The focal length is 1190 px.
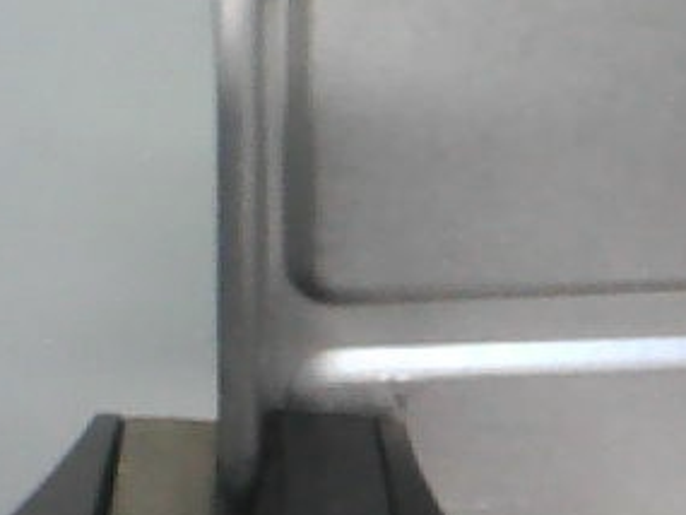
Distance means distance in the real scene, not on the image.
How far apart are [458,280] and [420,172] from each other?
1.4 centimetres

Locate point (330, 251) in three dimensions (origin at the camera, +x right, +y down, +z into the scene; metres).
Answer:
(-0.001, -0.001, 0.122)

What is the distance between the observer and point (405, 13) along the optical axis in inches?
4.56

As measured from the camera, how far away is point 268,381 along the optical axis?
119 millimetres

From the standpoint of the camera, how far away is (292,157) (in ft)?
0.380

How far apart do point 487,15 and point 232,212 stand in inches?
1.26

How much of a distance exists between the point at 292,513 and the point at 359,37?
0.046 meters

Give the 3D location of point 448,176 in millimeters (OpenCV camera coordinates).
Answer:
(11, -8, 122)

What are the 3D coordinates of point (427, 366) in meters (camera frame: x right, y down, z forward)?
(0.009, 0.012, 0.130)

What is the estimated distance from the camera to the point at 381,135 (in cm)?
11.8

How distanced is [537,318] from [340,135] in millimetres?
32

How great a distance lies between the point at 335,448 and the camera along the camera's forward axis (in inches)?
4.38

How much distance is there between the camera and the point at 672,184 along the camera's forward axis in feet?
0.427

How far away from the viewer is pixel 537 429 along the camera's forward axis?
0.445 ft

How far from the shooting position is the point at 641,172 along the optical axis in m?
0.129

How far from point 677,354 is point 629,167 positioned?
23 mm

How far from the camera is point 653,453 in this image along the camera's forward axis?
14.0 centimetres
